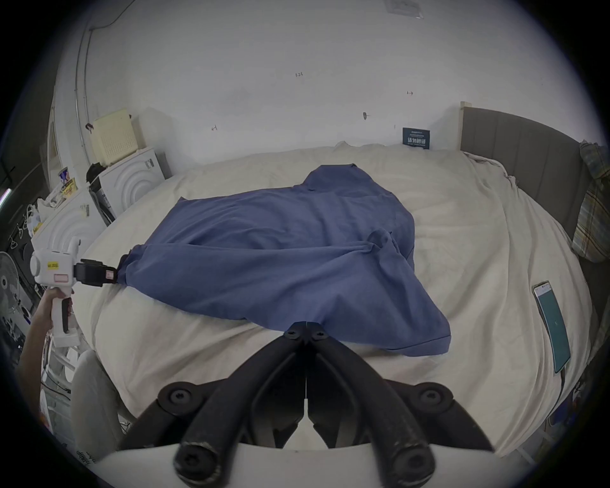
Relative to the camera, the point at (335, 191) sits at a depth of 38.7 cm.
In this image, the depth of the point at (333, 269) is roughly 19.7 cm.
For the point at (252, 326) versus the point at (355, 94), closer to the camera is the point at (252, 326).
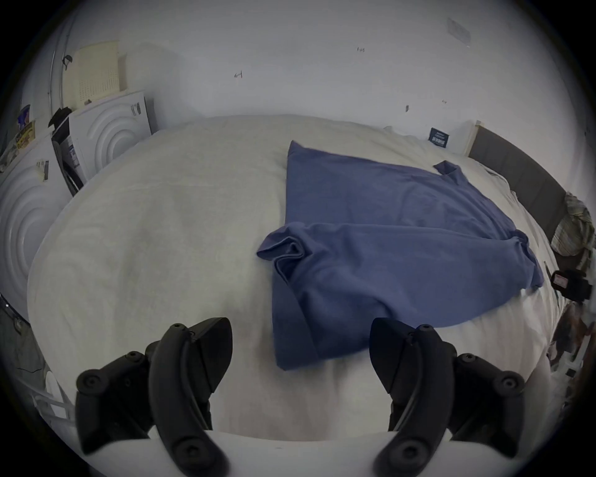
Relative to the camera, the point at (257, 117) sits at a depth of 67.3 cm.
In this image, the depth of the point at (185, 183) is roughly 24.9 cm.
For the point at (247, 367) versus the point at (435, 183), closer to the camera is the point at (247, 367).
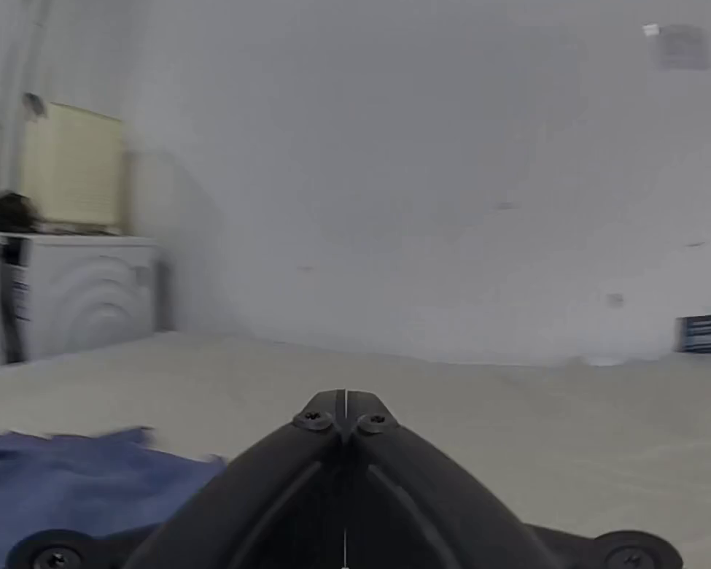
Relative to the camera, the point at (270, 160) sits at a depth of 140.5 cm.
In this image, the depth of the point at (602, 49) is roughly 99.1 cm.
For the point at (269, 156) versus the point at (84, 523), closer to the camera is the point at (84, 523).
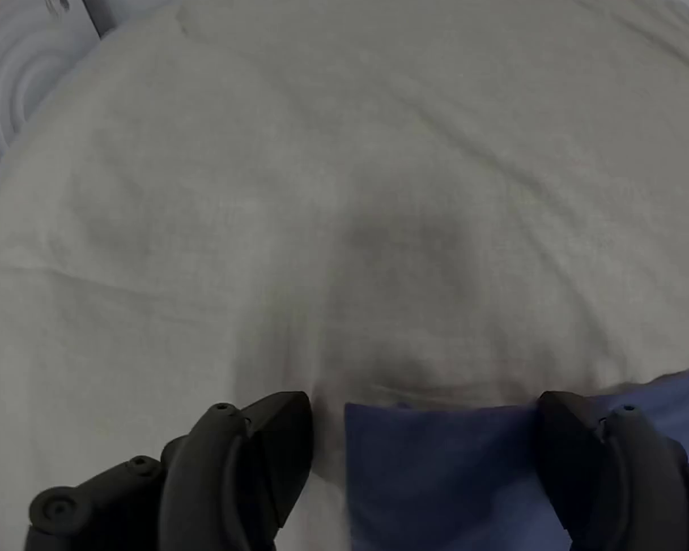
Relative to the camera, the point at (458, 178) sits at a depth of 11.8 cm.
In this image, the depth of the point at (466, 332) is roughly 9.6 cm.
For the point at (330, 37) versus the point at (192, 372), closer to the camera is the point at (192, 372).
